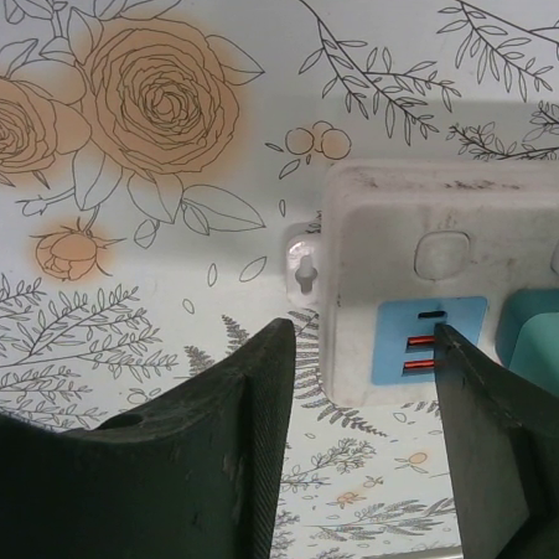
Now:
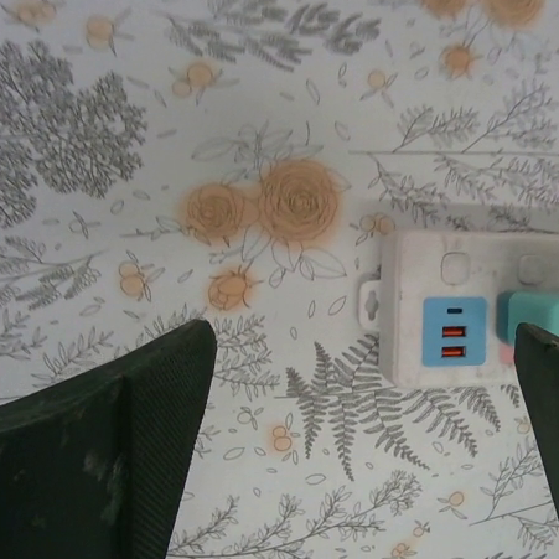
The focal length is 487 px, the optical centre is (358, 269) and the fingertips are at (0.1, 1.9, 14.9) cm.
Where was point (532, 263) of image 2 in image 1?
out of view
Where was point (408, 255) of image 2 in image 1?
[355, 241]
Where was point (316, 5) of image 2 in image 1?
out of view
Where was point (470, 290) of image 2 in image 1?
[462, 288]
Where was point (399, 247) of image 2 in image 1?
[341, 224]
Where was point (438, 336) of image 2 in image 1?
[399, 349]
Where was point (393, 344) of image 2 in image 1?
[326, 361]
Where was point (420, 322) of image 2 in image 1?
[371, 335]
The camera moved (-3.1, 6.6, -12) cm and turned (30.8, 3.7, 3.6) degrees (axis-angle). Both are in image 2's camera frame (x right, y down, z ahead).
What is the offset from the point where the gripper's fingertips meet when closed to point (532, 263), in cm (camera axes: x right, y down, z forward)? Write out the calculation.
Match in image 1: out of view, so can't triangulate
Depth ≈ 24.8 cm
Right of the camera = (x − centre x) × depth / focal length = (532 − 358) × 24.8 / 487 = 8.9 cm
Down from the camera = (y − centre y) × depth / focal length = (263 − 269) × 24.8 / 487 = -0.3 cm
From the fingertips = (right, down, depth) − fingertips = (8.9, -0.3, 24.8) − (0.1, 1.9, 14.9) = (8.8, -2.2, 9.9) cm
Between the fingers? no
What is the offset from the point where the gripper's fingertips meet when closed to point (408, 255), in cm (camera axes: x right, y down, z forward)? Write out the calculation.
Match in image 1: (355, 241)
Lens distortion: small
Corrected for the turn = (355, 241) rotated by (-30.8, -3.7, -3.6) degrees = (327, 524)
Shift in y = 524 − 255 = 269 px
Pixels from centre = 524 − 269 = 255 px
Depth = (focal length × move down − pixels from centre × move ahead) / shift = (487 × 6.6 − 255 × (-12)) / 269 = (3214.2 − (-3060)) / 269 = 6274.2 / 269 = 23.3 cm
Right of the camera = (x − centre x) × depth / focal length = (408 − 358) × 23.3 / 487 = 2.4 cm
Down from the camera = (y − centre y) × depth / focal length = (255 − 269) × 23.3 / 487 = -0.7 cm
From the fingertips = (right, down, depth) − fingertips = (2.4, -0.7, 23.3) − (0.1, 1.9, 14.9) = (2.3, -2.6, 8.4) cm
Between the fingers? no
